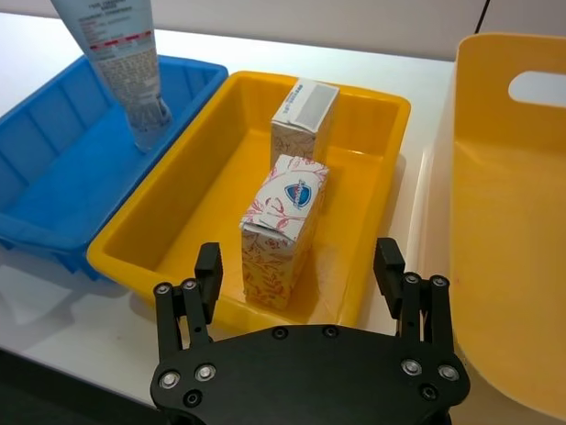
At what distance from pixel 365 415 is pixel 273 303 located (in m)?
0.18

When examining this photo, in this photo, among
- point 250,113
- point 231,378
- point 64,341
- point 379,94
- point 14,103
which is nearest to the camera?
point 231,378

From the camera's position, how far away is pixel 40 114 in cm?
36.5

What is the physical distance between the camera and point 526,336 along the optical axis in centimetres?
26.4

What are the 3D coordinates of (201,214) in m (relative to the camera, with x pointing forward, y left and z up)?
(0.339, 0.077, -0.002)

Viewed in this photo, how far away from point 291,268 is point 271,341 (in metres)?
0.10

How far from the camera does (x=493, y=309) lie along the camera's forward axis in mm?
277

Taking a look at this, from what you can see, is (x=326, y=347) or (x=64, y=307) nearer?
(x=326, y=347)

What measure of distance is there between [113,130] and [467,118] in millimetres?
392

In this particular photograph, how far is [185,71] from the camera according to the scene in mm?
381

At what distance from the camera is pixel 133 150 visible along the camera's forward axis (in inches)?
15.86

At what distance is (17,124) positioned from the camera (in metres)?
0.35

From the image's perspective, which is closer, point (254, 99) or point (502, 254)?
point (502, 254)

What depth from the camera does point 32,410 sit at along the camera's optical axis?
0.88 metres

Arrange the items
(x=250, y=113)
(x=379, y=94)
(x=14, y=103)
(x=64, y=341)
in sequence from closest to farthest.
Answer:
(x=64, y=341)
(x=379, y=94)
(x=250, y=113)
(x=14, y=103)

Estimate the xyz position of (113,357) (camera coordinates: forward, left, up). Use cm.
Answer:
(26.9, 12.7, -10.9)

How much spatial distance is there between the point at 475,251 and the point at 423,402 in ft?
0.81

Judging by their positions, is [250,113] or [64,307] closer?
[64,307]

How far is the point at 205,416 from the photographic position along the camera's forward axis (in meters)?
0.10

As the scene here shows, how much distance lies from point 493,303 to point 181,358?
10.18 inches

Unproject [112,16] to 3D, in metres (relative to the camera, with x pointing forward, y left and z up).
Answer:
(0.268, 0.128, 0.147)

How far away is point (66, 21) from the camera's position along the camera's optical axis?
0.26 meters

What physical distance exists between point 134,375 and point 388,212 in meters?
0.25
